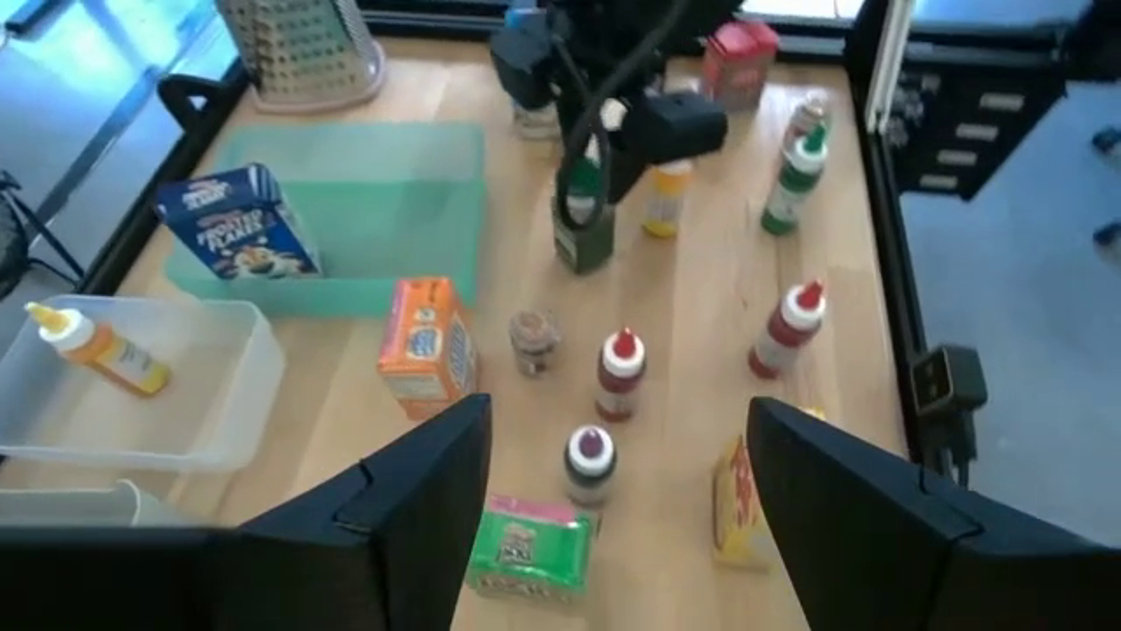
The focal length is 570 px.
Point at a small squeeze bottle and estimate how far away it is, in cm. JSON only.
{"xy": [88, 342], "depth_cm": 41.1}
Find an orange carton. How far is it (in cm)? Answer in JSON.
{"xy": [426, 361], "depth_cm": 35.2}
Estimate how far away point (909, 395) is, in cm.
45.3
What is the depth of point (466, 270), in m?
0.502
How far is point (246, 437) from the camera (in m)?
0.434
